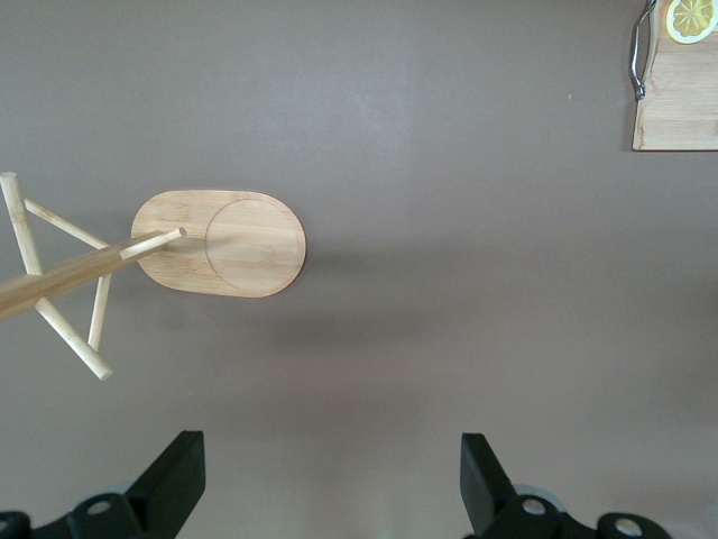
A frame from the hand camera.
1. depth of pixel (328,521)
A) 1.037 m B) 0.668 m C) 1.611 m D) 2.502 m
B
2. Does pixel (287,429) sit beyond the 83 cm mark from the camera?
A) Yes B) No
B
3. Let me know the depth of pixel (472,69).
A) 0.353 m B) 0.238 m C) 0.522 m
C
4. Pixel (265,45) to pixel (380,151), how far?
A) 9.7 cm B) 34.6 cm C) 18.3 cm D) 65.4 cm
C
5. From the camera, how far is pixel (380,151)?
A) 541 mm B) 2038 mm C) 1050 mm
A
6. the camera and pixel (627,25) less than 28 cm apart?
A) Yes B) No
B
